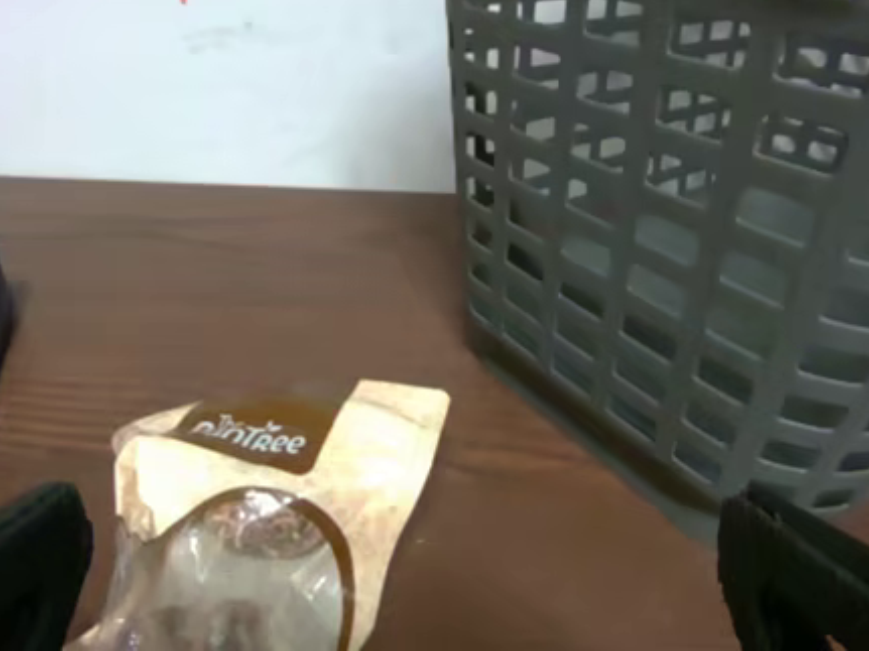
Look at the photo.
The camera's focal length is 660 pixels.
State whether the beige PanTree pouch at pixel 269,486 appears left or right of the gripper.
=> Left, I think.
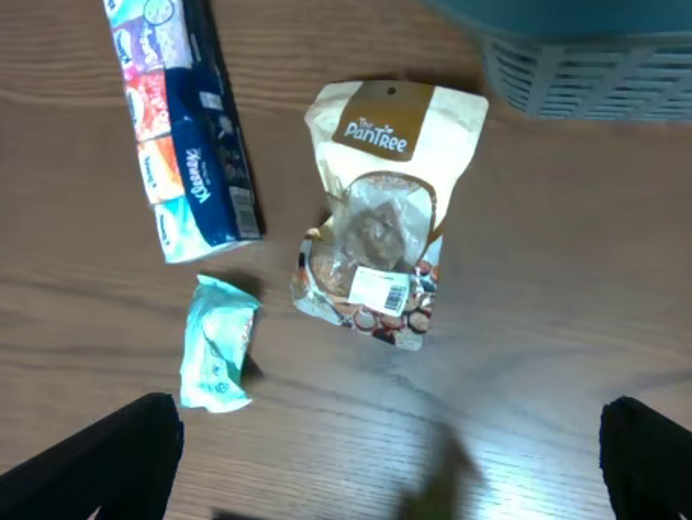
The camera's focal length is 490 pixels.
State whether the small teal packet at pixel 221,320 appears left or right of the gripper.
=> Left, I think.
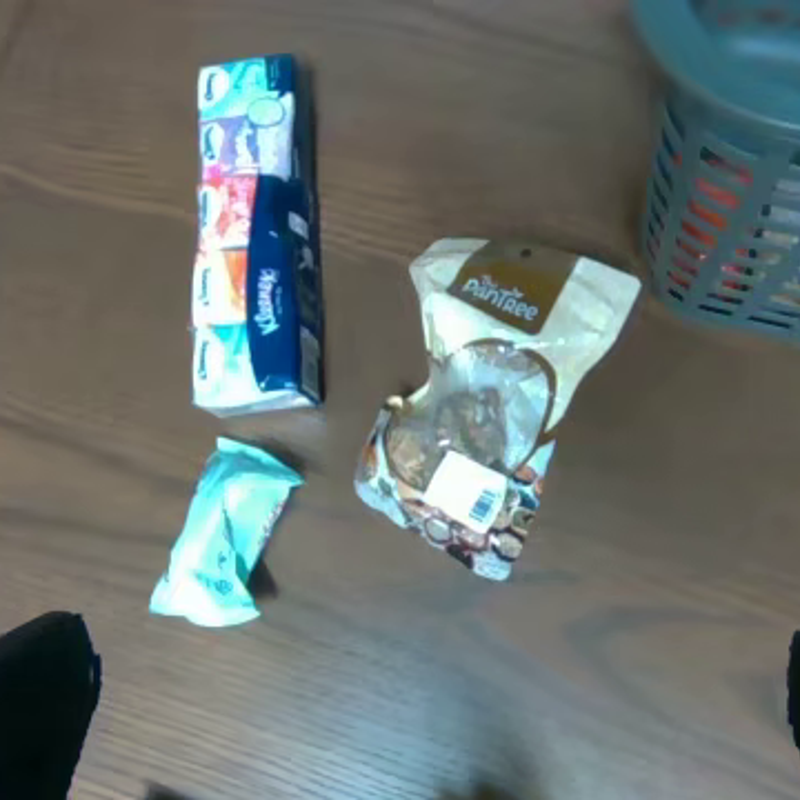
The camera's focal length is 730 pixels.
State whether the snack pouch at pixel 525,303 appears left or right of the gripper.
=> Right, I think.
